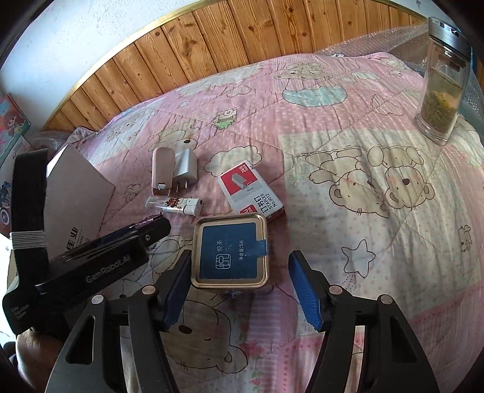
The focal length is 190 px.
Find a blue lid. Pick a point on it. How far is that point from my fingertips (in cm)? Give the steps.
Where the fingertips would meet: at (243, 256), depth ≈ 12.9 cm
Blue lid: at (231, 251), depth ≈ 10.7 cm
Forward = object depth − fingertip depth = 10.7 − 12.9 = -2.2 cm
Right of the fingertips ≈ -0.7 cm
Down from the fingertips ≈ -1.0 cm
Straight-line distance = √(forward² + right² + down²) = √((-2.2)² + (-0.7)² + (-1.0)²) = 2.5 cm
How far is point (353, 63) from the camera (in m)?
0.295
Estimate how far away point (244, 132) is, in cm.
23.7
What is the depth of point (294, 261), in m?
0.102
